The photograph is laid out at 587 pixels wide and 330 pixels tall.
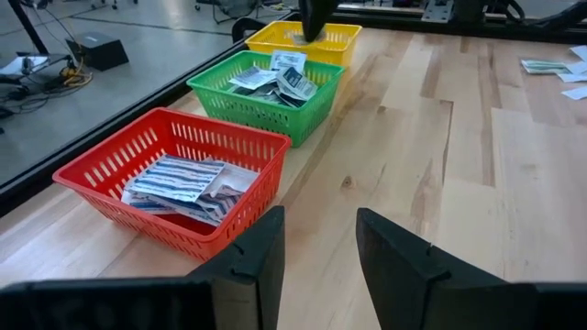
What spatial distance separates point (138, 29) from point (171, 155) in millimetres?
4050

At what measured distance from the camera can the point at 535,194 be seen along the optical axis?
0.27 meters

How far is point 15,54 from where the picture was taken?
2.72 meters

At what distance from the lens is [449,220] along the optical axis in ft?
0.82

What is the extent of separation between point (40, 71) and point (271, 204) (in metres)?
3.18

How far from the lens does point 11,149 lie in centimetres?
177.9

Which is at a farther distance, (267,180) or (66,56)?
(66,56)

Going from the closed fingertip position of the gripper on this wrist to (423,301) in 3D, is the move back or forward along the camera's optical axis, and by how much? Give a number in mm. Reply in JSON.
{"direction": "back", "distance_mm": 48}

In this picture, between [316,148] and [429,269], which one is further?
[316,148]

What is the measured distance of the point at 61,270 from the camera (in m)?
0.23

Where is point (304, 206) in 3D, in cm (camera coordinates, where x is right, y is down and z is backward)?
(0.8, 3.5, -26.8)

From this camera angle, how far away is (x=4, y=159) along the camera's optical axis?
5.635ft

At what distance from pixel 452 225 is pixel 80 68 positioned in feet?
10.77

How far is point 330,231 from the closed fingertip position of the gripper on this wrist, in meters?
0.14

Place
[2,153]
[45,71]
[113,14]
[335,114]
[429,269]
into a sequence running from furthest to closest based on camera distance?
[113,14] > [45,71] > [2,153] > [335,114] > [429,269]

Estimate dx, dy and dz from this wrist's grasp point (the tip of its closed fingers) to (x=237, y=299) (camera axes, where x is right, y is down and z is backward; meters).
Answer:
(-0.020, 0.002, 0.061)

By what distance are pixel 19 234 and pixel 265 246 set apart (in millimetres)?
295

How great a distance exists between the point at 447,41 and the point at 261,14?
10.726ft

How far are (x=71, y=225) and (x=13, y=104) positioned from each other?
281.6 cm

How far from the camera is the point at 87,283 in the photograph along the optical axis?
0.116 ft

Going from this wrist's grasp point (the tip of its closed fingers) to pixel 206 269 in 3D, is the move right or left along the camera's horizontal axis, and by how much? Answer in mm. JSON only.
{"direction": "left", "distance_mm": 29}

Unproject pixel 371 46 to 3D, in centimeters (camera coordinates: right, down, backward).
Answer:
(14.4, -23.3, -56.9)

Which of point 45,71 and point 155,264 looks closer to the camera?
point 155,264

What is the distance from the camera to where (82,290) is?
0.04m

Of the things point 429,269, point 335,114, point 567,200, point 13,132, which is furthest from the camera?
point 13,132

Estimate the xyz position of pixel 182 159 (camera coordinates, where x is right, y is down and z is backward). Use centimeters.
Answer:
(-10.5, -0.7, -27.5)

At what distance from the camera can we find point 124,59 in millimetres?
2800
